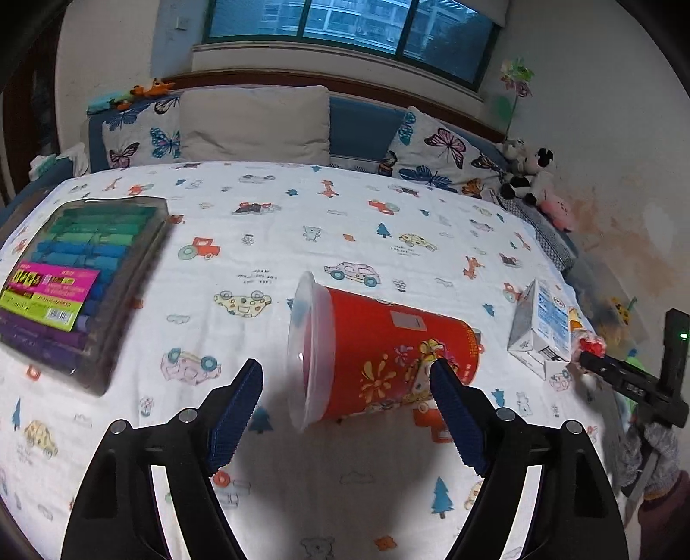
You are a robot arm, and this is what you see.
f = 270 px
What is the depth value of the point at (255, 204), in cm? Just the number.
30.3

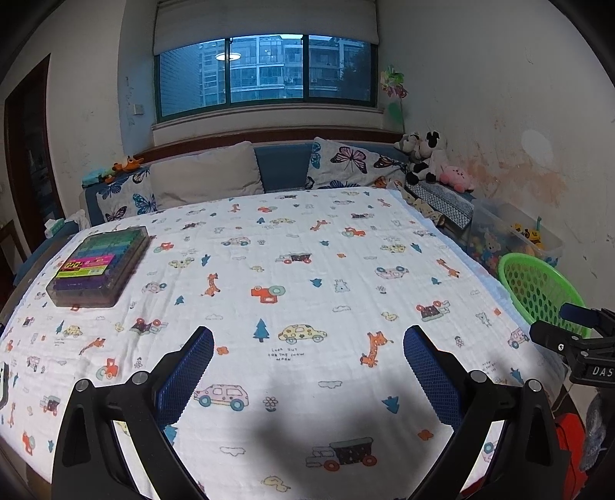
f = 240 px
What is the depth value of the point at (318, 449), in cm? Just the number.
15.0

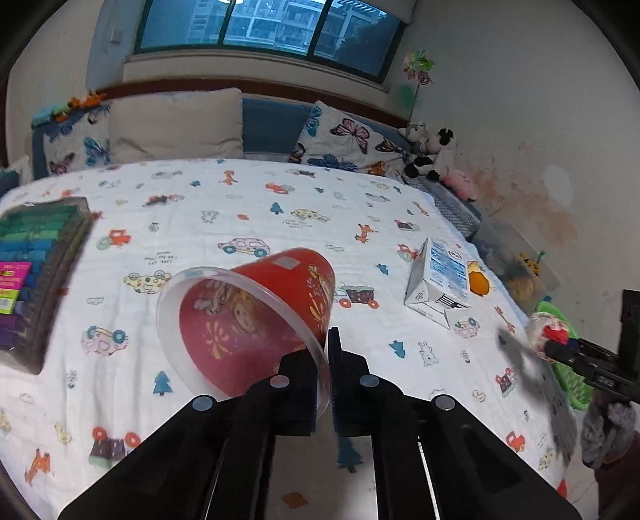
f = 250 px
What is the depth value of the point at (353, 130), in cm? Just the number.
102.8

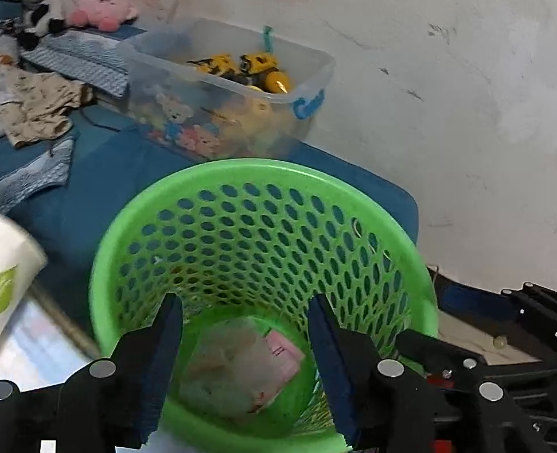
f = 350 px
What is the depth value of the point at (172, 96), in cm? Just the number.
69.8

